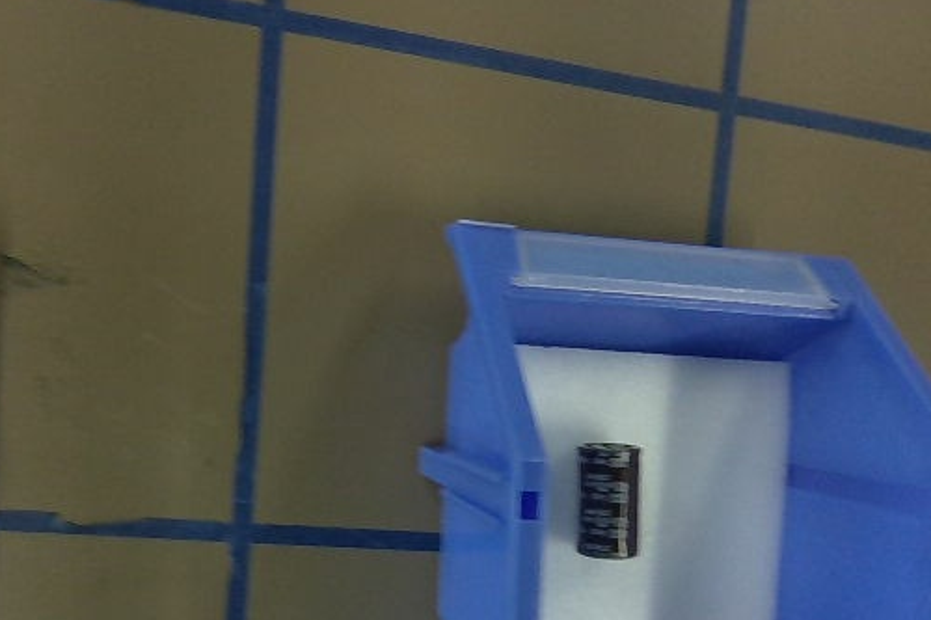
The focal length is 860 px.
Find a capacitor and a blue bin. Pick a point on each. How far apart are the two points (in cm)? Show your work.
Capacitor: pixel (607, 501), depth ≈ 42.3 cm
Blue bin: pixel (486, 611), depth ≈ 34.9 cm
Difference in the image plane ≈ 7.7 cm
Depth difference = 42.3 - 34.9 = 7.4 cm
Straight-line distance = sqrt(difference in the image plane^2 + depth difference^2) = sqrt(7.7^2 + 7.4^2) = 10.7 cm
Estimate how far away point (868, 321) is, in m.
0.404
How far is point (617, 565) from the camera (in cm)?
44.4
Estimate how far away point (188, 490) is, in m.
0.399
